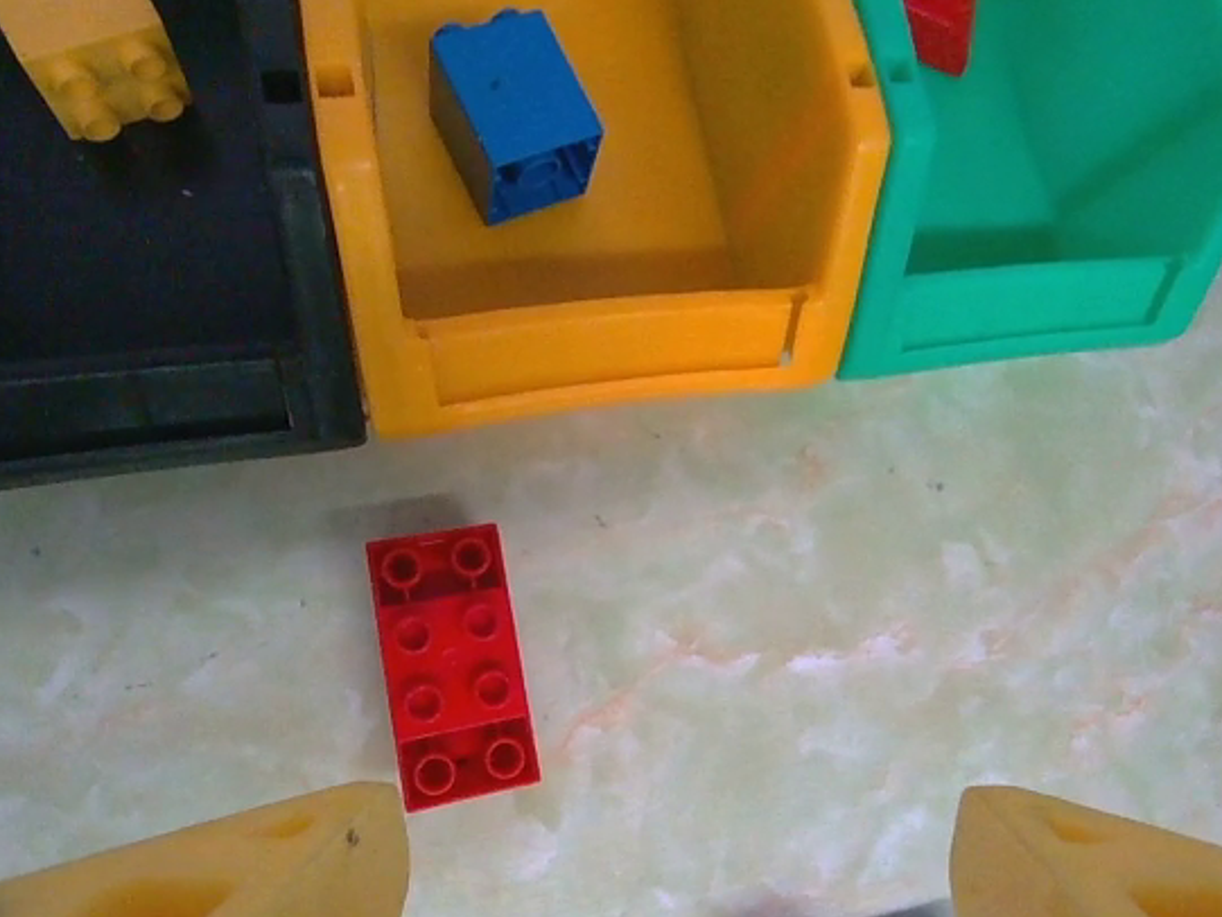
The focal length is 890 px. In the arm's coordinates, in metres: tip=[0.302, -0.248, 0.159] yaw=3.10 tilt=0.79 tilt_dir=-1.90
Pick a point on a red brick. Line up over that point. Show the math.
Red brick: pixel (452, 665)
Going straight down, the gripper lands at: (535, 739)
Error right in the image ≈ -0.021 m
Error up in the image ≈ 0.016 m
Image right, in the arm's axes = (cos(yaw), sin(yaw)) = (cos(3.10), sin(3.10)) = (-0.999, 0.042)
Image up, in the arm's axes = (-sin(yaw), cos(yaw)) = (-0.042, -0.999)
Move = error right × image right + error up × image up = -0.021 × (-0.999, 0.042) + 0.016 × (-0.042, -0.999) = (0.020, -0.017) m
New position = tip + move = (0.302, -0.248) + (0.020, -0.017) = (0.322, -0.265) m
Distance to move = √(0.020² + (-0.017)²) = 0.026 m
Lined up before the move (within 0.02 m)? 0.026 ≥ 0.02, so no
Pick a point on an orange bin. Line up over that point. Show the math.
Orange bin: pixel (626, 353)
Going straight down, the gripper lands at: (535, 739)
Error right in the image ≈ 0.014 m
Error up in the image ≈ 0.091 m
Image right, in the arm's axes = (cos(yaw), sin(yaw)) = (cos(3.10), sin(3.10)) = (-0.999, 0.042)
Image up, in the arm's axes = (-sin(yaw), cos(yaw)) = (-0.042, -0.999)
Move = error right × image right + error up × image up = 0.014 × (-0.999, 0.042) + 0.091 × (-0.042, -0.999) = (-0.018, -0.090) m
New position = tip + move = (0.302, -0.248) + (-0.018, -0.090) = (0.284, -0.338) m
Distance to move = √((-0.018)² + (-0.090)²) = 0.092 m
Lined up before the move (within 0.02 m)? 0.092 ≥ 0.02, so no
